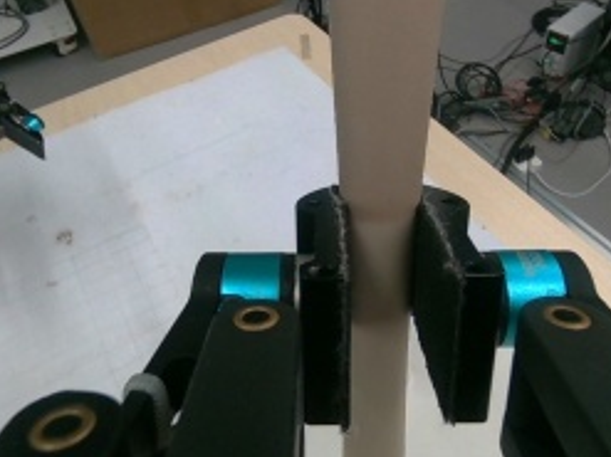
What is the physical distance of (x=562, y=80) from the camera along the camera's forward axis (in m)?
1.597

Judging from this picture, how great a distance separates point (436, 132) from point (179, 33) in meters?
1.755

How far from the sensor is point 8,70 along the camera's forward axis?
6.739 feet

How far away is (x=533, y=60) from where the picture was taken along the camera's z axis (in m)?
1.776

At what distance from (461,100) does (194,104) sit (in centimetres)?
119.0

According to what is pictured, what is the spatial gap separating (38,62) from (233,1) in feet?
2.589

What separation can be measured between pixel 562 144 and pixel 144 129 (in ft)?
4.126

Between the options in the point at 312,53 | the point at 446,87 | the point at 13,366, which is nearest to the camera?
the point at 13,366

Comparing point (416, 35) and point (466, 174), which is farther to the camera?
point (466, 174)

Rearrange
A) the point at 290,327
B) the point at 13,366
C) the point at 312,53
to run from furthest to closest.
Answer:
the point at 312,53, the point at 13,366, the point at 290,327

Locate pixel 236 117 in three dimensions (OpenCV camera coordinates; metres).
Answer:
(-0.080, -0.130, 0.629)

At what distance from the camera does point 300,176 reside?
552 mm

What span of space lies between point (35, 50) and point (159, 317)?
208.0 centimetres

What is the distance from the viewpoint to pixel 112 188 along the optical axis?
0.572 metres

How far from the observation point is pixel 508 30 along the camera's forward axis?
6.258 ft

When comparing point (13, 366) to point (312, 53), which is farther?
point (312, 53)

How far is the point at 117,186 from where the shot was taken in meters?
0.573

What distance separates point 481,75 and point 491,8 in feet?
1.540

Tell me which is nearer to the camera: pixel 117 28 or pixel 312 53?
pixel 312 53

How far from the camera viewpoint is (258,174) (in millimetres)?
561

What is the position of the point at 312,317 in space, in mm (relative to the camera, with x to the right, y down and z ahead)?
(1, 12, 74)

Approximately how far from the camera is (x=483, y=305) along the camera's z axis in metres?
0.074

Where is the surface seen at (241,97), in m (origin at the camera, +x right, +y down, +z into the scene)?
(-0.078, -0.160, 0.652)
